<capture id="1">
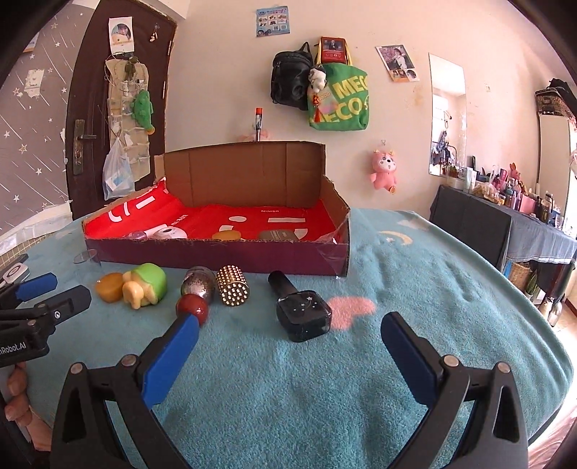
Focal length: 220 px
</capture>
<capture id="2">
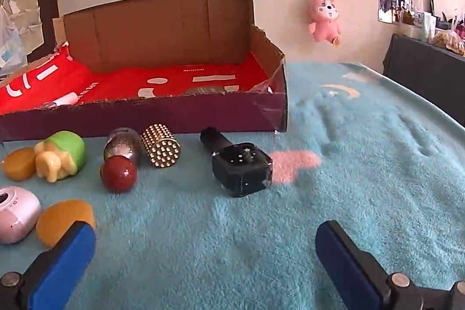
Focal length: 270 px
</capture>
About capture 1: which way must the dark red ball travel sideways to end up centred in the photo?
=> right
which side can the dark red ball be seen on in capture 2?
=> left
